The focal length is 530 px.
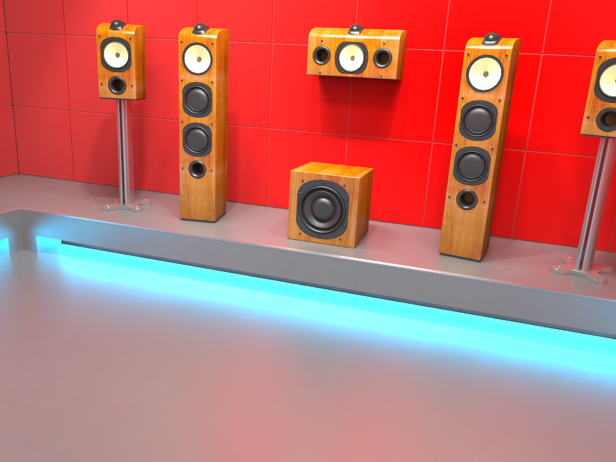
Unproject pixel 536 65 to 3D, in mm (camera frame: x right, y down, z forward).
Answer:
(1194, -864, 2782)

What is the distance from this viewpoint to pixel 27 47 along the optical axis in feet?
12.2

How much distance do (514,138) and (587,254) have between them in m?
0.78

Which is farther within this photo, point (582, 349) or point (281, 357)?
point (582, 349)

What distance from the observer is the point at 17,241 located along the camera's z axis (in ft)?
10.1

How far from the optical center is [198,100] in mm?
2810

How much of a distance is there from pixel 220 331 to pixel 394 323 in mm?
790

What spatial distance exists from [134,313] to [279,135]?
1456mm

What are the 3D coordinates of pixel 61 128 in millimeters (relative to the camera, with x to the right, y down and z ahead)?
(-1755, -729, 3792)

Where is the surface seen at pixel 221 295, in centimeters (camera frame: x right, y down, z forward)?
(-43, 32, 265)

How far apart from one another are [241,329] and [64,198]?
5.73ft

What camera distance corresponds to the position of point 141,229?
2.84 meters

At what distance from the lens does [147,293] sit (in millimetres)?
2622

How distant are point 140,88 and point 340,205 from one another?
1369 millimetres

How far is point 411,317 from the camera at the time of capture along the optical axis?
253 cm

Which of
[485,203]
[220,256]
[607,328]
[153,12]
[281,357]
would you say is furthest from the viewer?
[153,12]

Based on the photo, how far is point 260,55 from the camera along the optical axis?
3.22 metres

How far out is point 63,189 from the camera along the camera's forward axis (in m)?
3.58

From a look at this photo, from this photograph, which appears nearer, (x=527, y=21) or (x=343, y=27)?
(x=527, y=21)

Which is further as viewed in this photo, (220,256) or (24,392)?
(220,256)

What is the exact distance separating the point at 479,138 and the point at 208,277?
1546mm

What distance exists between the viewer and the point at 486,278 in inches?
93.1

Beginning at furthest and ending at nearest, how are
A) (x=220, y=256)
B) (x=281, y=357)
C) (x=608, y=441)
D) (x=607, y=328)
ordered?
(x=220, y=256) → (x=607, y=328) → (x=281, y=357) → (x=608, y=441)
